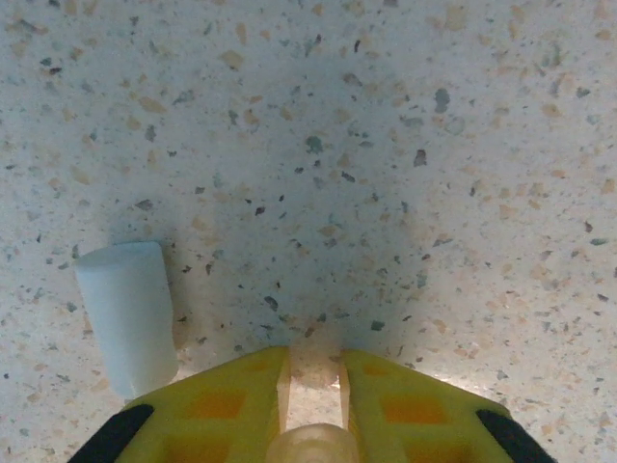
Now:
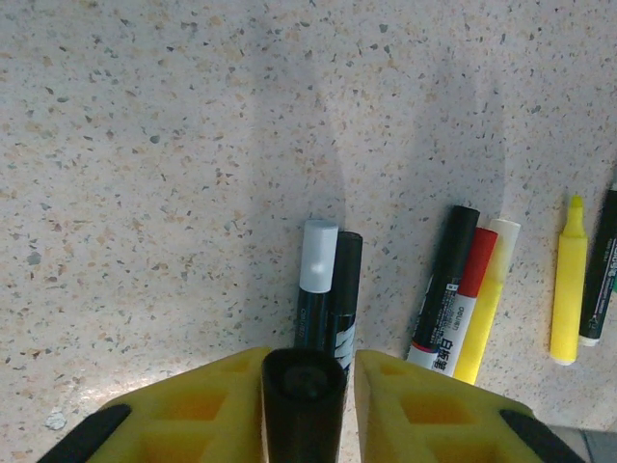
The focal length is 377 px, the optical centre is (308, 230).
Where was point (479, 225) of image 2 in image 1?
out of view
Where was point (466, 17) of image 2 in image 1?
out of view
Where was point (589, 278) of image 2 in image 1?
out of view
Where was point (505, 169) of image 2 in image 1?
out of view
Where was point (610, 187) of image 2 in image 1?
out of view
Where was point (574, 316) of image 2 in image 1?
out of view
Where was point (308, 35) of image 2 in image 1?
out of view
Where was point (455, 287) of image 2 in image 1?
out of view
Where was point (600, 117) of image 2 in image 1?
out of view
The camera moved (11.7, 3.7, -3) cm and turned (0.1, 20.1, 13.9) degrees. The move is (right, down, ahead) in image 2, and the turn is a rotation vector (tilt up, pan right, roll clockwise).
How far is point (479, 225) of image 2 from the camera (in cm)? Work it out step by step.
In image 1: out of view, so can't triangulate
Depth by eye: about 21.7 cm
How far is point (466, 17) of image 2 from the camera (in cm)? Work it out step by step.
In image 1: out of view, so can't triangulate
Depth by eye: about 18.1 cm
